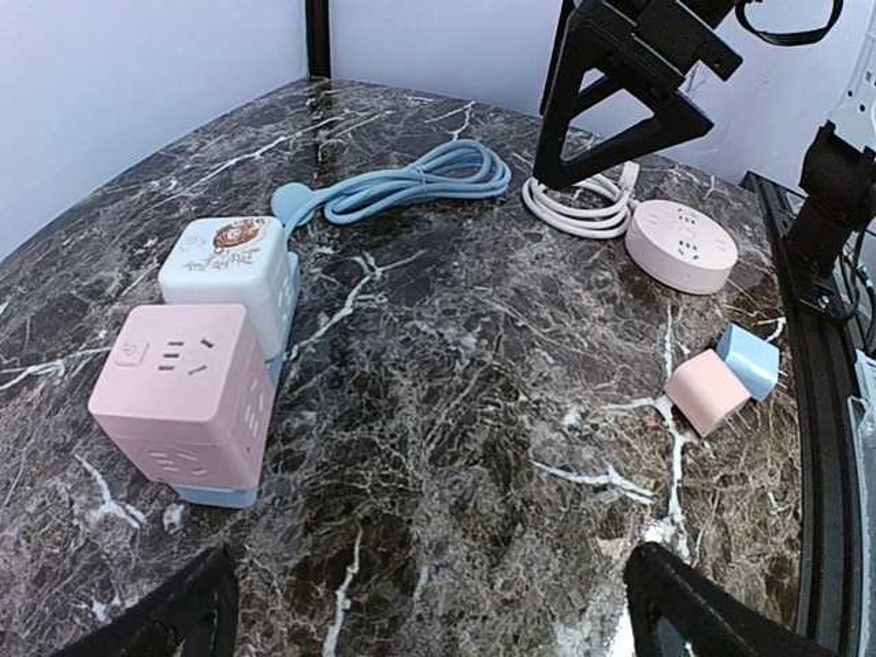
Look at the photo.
Would the pink cube seen at (184,390) be in the half of this photo touching the neighbouring image if the neighbour went on the left?
yes
Does moving the white cube seen at (226,259) to the image centre require decreasing its x-coordinate?
no
